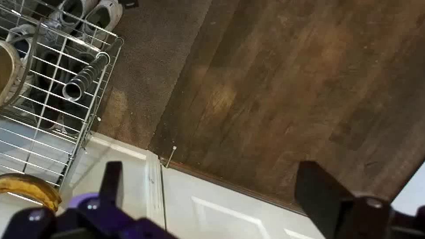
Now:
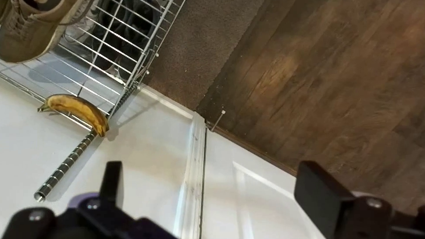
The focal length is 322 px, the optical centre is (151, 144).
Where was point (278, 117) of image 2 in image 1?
[226, 143]
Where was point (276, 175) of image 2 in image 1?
[235, 199]
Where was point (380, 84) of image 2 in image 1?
[310, 100]
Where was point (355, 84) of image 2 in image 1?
[288, 104]
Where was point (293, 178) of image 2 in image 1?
[251, 198]
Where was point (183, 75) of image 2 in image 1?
[130, 117]
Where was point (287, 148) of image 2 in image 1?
[240, 170]
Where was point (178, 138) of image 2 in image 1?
[134, 185]
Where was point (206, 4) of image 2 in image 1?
[140, 48]
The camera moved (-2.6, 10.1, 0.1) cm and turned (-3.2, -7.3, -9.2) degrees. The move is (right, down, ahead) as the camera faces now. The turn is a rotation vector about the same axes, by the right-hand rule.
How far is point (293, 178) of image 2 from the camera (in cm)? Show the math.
Same point in image 1: (251, 198)
Lens distortion: small
Corrected for the turn = (251, 198) rotated by (3.2, 7.3, 9.2) degrees = (288, 201)
Parallax in y = 201 − 178 = 23 px
Pixels from centre = 201 − 144 = 57 px
Depth = (focal length × move down − pixels from centre × move ahead) ÷ parallax = (322 × 10.1 − 57 × 0.1) ÷ 23 = (3252.2 − 5.7) ÷ 23 = 3246.5 ÷ 23 = 141.2 cm
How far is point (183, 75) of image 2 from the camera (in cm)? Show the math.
Same point in image 1: (130, 117)
Lens distortion: small
Corrected for the turn = (130, 117) rotated by (3.2, 7.3, 9.2) degrees = (177, 99)
Parallax in y = 99 − 75 = 24 px
Pixels from centre = 99 − 144 = -45 px
Depth = (focal length × move down − pixels from centre × move ahead) ÷ parallax = (322 × 10.1 − (-45) × 0.1) ÷ 24 = (3252.2 − (-4.5)) ÷ 24 = 3256.7 ÷ 24 = 135.7 cm
